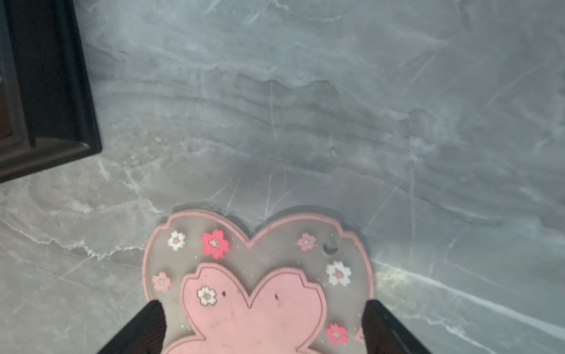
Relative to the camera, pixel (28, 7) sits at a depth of 11.0 centimeters.
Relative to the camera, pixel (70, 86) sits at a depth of 12.6 centimeters.
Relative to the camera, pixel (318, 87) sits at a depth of 12.5 centimeters.
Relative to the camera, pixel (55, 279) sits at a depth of 14.2 centimeters.
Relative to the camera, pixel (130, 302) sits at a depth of 13.8 centimeters.
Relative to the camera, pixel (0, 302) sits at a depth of 14.6 centimeters.
